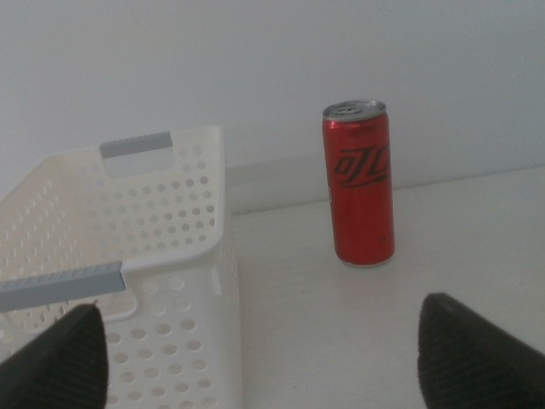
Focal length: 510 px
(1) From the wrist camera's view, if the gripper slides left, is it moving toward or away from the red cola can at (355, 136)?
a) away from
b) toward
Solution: a
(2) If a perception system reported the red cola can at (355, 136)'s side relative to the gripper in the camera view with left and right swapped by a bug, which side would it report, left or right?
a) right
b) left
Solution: b
